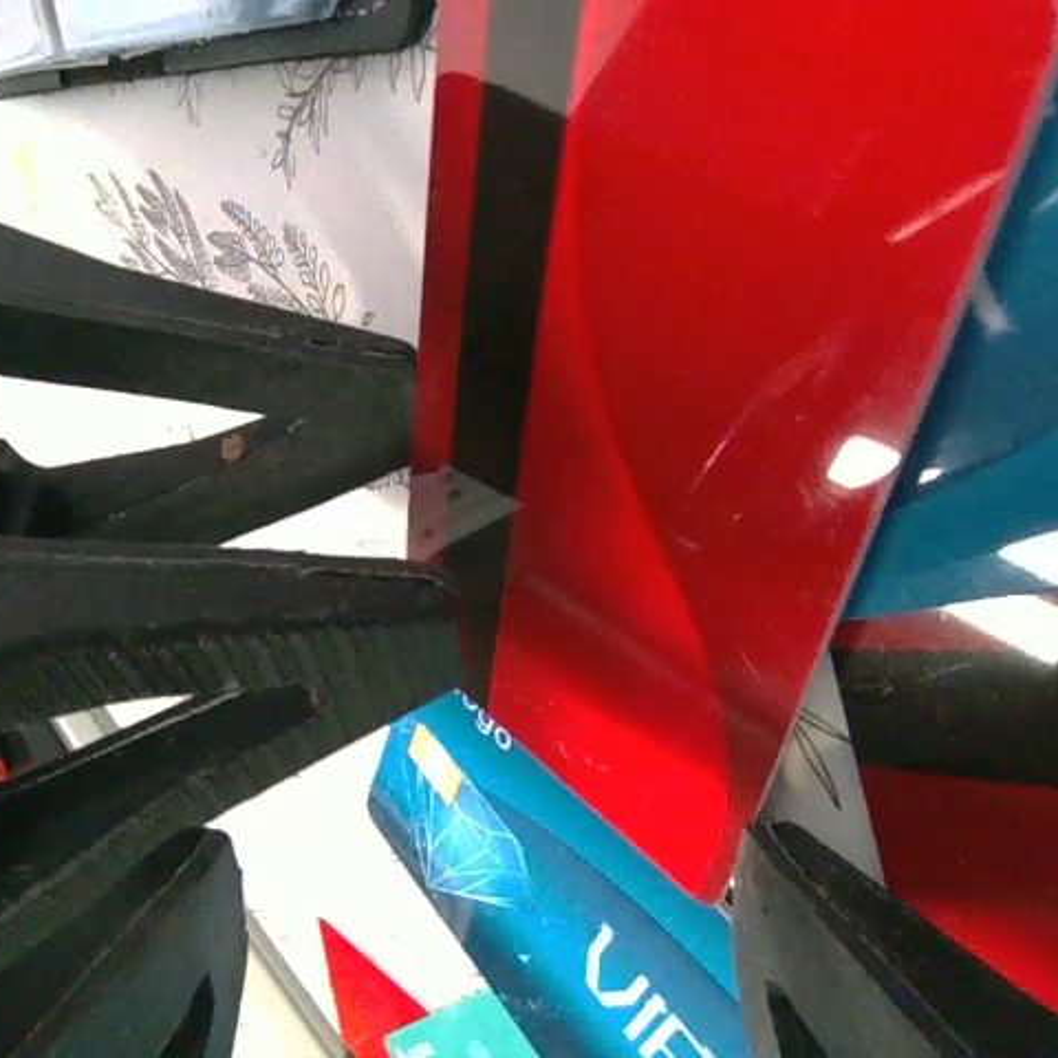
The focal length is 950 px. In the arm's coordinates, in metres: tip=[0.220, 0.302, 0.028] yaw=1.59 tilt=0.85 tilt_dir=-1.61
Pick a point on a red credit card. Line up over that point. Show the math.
Red credit card: pixel (728, 166)
Where the gripper would land: (632, 793)
Gap right in the image ~ 0.008 m
Gap up in the image ~ 0.066 m
Image right, in the arm's axes = (cos(yaw), sin(yaw)) = (cos(1.59), sin(1.59)) = (-0.019, 1.000)
Image up, in the arm's axes = (-sin(yaw), cos(yaw)) = (-1.000, -0.019)
Move = gap right * image right + gap up * image up = 0.008 * (-0.019, 1.000) + 0.066 * (-1.000, -0.019) = (-0.066, 0.007) m
Target = tip + move = (0.220, 0.302) + (-0.066, 0.007) = (0.154, 0.309) m
Distance to move = sqrt((-0.066)**2 + 0.007**2) = 0.066 m
Lined up before the move (within 0.02 m)? 0.066 >= 0.02, so no
